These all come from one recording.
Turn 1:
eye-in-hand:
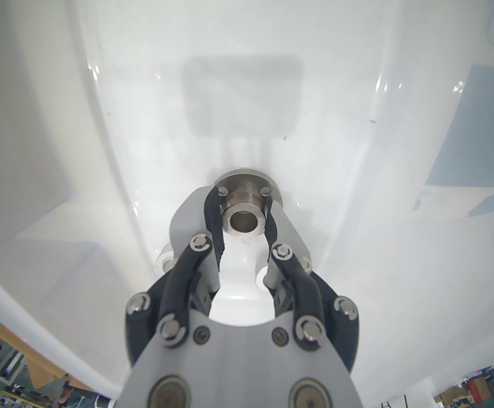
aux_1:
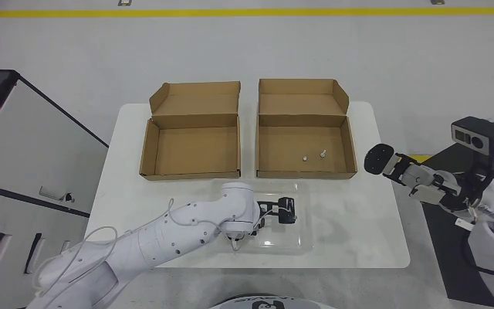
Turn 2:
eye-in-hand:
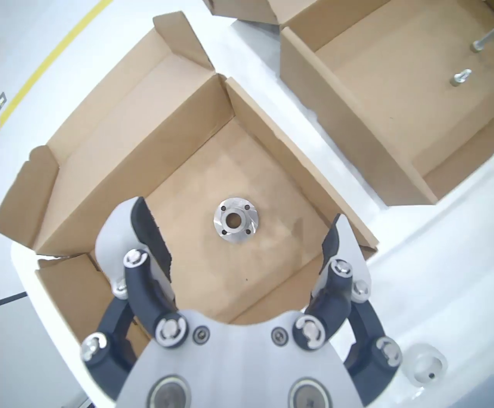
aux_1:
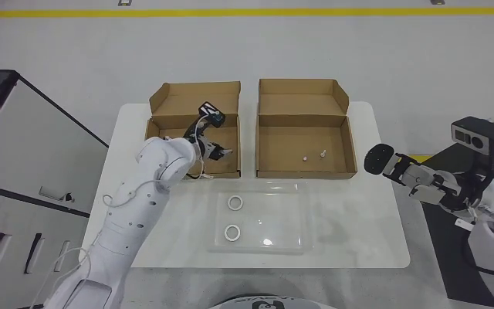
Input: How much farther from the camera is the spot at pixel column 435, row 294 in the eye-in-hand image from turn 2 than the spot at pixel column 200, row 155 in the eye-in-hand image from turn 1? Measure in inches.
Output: 3 inches
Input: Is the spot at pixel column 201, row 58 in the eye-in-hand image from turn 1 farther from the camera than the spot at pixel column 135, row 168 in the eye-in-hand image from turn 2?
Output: no
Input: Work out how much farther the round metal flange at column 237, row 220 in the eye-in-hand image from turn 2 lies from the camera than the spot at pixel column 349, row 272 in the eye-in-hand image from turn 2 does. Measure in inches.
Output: 6 inches
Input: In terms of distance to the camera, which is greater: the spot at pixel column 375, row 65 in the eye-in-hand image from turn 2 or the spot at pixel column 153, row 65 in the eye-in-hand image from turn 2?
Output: the spot at pixel column 153, row 65 in the eye-in-hand image from turn 2
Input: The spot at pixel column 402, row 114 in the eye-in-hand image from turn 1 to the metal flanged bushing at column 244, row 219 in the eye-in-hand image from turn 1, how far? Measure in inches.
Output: 5 inches
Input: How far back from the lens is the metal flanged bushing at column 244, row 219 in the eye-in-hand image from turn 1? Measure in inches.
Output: 5 inches
